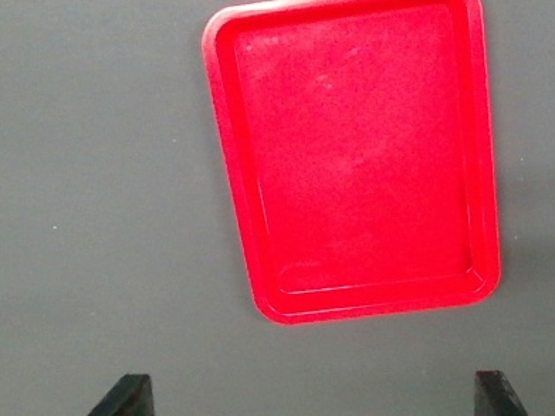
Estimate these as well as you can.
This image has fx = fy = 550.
[request] With respect to the gripper, is the red tray at (351, 91) located on the left or on the right?
[reply] right
[request] How far in front of the end effector tip, along its axis, is the red tray at (351, 91), in millimeters? Digits only.
[reply] 406
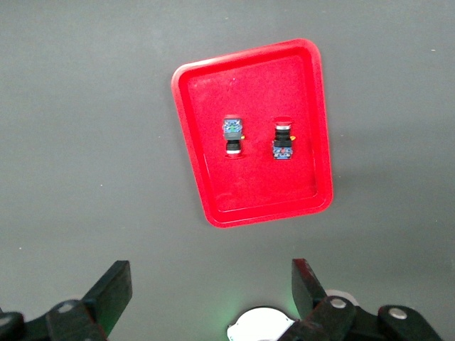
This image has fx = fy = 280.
[request] With respect to the gripper, is the red tray at (259, 84) located on the left or on the right?
[reply] right
[request] How far in front of the end effector tip, along its axis, is the red tray at (259, 84), in millimeters? Digits only.
[reply] 370
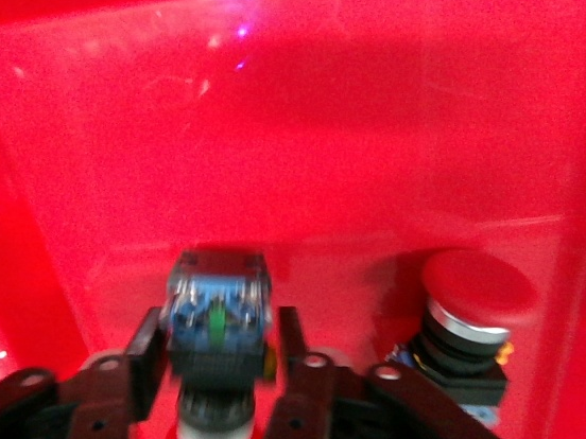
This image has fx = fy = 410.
[request] With respect to the gripper, is the red button at (481, 288) located on the left or on the right?
[reply] right
